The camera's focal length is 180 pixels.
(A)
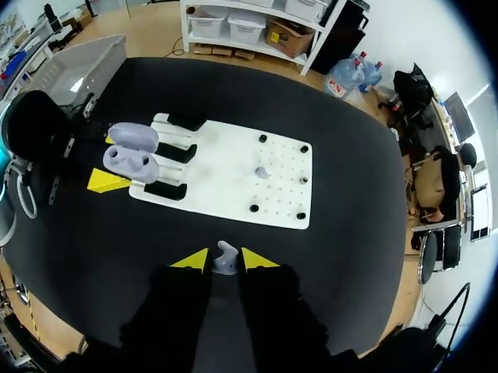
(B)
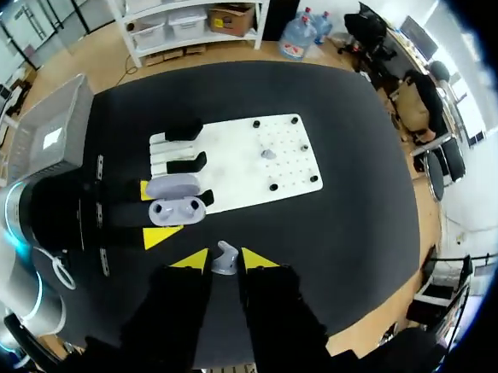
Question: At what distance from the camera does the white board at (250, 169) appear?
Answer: 0.303 m.

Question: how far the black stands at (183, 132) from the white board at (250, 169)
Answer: 0.129 m.

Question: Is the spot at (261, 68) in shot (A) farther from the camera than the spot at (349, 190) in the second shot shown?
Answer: Yes.

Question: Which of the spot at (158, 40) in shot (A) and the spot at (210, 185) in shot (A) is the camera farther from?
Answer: The spot at (158, 40) in shot (A).

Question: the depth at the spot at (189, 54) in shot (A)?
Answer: 1.283 m.

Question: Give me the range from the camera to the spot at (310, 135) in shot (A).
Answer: 0.340 m.

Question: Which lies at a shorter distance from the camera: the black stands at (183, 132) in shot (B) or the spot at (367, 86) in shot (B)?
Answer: The black stands at (183, 132) in shot (B).

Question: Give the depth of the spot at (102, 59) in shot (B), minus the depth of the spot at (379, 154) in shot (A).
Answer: 0.761 m.

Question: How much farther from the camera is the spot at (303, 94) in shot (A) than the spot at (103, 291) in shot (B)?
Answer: 0.153 m.

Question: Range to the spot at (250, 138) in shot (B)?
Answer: 0.315 m.

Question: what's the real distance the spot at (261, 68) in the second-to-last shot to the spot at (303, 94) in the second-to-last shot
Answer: 1.327 m.

